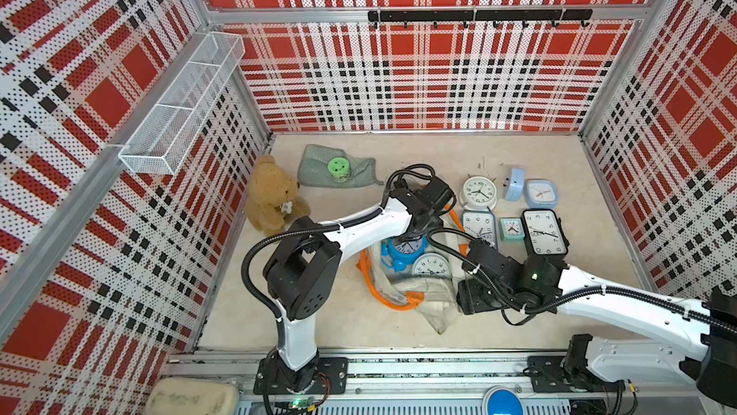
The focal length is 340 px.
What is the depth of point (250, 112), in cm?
114.3
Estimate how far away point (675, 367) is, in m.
0.48
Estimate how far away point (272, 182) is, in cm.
85.2
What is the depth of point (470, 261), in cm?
58.2
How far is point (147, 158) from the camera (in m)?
0.67
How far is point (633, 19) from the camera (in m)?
0.93
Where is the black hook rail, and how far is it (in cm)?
(556, 15), 90.5 cm
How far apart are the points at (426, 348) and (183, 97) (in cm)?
81.8
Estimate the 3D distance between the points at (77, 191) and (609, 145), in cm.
134.9
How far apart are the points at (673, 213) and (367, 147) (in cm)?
91.8
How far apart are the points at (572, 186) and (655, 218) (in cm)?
23.1
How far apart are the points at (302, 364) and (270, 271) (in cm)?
24.6
